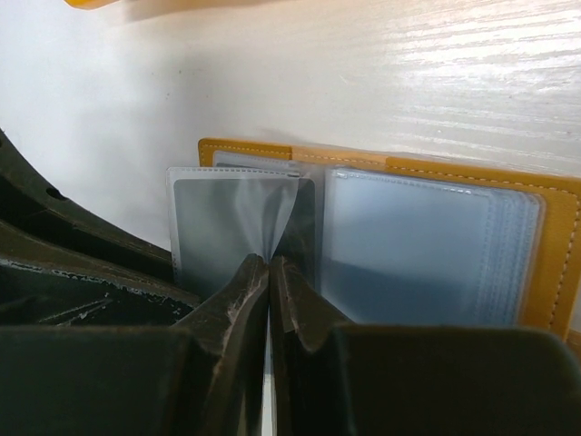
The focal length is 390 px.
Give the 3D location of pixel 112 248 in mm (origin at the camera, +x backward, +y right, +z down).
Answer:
(-158, -74, 13)

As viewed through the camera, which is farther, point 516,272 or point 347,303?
point 347,303

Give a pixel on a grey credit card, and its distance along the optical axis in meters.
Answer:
(212, 218), 0.154 meters

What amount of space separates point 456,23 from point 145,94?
7.18 inches

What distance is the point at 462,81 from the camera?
0.12 meters

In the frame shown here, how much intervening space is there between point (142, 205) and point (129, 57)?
0.10 metres

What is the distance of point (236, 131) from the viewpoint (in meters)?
0.19

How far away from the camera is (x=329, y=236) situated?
151 millimetres

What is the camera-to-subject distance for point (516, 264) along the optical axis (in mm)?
115

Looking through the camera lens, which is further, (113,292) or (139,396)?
(113,292)

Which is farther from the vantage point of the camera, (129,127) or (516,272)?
(129,127)

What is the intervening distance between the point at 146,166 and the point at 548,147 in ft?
0.71

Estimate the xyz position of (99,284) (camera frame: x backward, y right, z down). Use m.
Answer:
(-0.138, -0.069, 0.024)

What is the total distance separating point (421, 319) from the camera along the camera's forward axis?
13.5 centimetres

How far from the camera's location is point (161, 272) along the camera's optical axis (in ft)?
0.53

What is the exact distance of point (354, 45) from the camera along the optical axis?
0.14 metres

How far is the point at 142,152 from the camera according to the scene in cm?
25.0

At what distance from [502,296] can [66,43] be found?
336 millimetres
